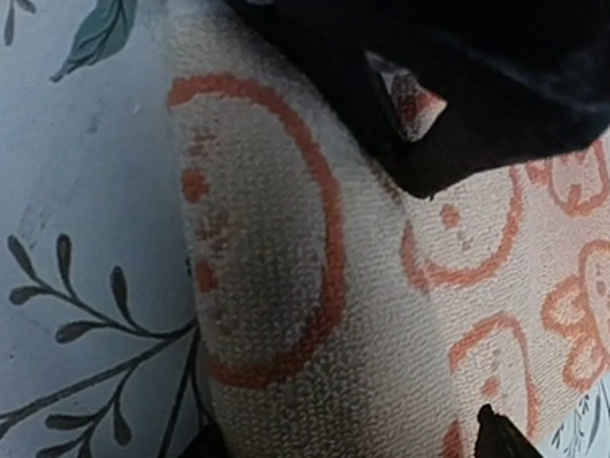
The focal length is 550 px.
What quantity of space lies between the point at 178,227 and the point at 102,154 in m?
0.019

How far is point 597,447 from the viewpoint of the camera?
225 millimetres

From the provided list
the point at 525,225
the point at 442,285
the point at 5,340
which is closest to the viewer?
the point at 5,340

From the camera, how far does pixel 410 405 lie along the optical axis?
0.095m

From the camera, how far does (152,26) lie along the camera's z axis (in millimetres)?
93

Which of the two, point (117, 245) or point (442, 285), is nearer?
point (117, 245)

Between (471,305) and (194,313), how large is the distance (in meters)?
0.066

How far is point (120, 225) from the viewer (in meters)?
0.091

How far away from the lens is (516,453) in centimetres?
7.8

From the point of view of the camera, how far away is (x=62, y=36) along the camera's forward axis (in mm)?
83

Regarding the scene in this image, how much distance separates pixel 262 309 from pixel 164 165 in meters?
0.031

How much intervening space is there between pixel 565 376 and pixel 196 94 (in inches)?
5.71

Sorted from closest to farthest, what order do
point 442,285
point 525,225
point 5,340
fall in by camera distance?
1. point 5,340
2. point 442,285
3. point 525,225

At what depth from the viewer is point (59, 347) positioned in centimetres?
8.4

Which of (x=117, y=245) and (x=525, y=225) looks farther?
(x=525, y=225)

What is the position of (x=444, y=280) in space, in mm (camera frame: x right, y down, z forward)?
(31, 12, 121)

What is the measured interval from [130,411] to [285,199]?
4.7 cm

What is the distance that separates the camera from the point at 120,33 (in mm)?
89

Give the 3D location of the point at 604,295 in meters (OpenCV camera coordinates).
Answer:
(0.109, 0.027, 0.182)

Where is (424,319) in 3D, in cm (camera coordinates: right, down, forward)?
(2.3, 1.8, 10.3)

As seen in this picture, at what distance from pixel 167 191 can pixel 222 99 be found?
0.020 m

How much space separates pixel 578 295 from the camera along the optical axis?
0.170 m
